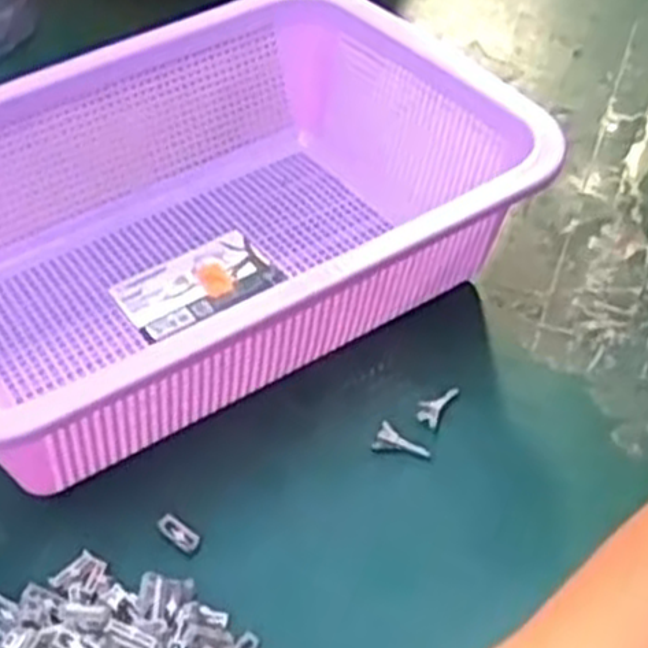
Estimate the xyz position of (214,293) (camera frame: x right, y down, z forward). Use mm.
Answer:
(-47, -13, 443)

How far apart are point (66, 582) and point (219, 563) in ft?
0.17

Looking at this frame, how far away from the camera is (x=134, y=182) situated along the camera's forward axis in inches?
19.26

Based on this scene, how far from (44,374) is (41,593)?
106 mm

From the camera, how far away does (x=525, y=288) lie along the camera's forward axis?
1.464 ft

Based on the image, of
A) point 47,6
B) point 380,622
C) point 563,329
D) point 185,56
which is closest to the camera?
point 380,622

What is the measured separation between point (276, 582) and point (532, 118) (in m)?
0.20

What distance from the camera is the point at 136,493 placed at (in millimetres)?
371

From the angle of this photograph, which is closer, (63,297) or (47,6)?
(63,297)

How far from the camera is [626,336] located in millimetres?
427

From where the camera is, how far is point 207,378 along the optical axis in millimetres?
383

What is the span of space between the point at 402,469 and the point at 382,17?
21.2 cm

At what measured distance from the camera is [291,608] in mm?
341

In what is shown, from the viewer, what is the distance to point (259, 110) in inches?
20.01

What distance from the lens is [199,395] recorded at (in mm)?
386

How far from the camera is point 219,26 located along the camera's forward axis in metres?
0.48

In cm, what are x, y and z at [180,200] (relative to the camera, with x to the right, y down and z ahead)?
(-7.1, -6.1, 50.4)

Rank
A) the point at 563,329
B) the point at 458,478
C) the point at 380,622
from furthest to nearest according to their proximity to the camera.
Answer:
the point at 563,329 → the point at 458,478 → the point at 380,622

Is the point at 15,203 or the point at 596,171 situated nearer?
the point at 15,203

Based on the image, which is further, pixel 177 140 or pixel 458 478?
pixel 177 140

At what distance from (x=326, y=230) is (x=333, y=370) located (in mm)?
93

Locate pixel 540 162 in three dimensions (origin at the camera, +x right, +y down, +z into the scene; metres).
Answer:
(0.080, -0.060, 0.387)

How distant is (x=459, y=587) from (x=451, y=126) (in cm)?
19.3
